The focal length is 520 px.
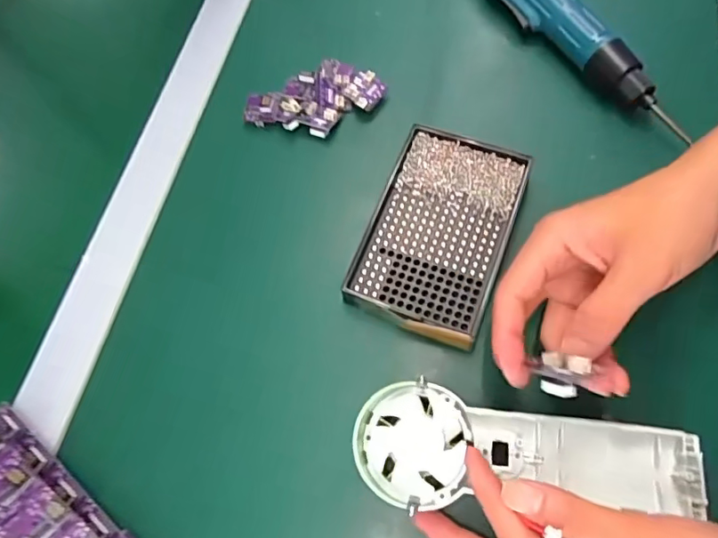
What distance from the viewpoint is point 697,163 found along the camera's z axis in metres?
0.266

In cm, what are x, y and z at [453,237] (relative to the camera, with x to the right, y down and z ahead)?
(6.4, -2.1, 34.3)

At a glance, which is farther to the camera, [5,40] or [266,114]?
[5,40]

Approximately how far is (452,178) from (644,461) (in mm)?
203

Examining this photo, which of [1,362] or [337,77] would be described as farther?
[1,362]

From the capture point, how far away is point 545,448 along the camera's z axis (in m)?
0.284

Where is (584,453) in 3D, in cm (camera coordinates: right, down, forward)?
(12.2, 9.9, 28.1)

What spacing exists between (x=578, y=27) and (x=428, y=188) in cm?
17.1

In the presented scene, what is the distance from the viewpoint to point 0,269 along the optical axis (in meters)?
0.967

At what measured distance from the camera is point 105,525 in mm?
302

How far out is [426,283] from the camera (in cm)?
33.3

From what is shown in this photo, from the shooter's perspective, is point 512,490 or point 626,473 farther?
point 626,473

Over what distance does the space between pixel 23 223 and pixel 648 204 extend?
1043 mm

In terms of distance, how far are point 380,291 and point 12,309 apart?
3.058ft

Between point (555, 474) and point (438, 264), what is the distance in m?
0.138

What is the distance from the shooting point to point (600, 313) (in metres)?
0.254

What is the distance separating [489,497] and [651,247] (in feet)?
0.483

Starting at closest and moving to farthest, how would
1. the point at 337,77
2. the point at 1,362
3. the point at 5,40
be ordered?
the point at 337,77 < the point at 5,40 < the point at 1,362

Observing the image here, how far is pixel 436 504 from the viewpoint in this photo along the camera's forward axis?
27.4cm

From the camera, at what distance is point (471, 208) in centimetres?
34.8

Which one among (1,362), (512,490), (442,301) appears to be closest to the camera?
(512,490)

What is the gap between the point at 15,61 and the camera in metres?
0.805

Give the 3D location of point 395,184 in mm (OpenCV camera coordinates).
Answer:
(26, -60, 360)
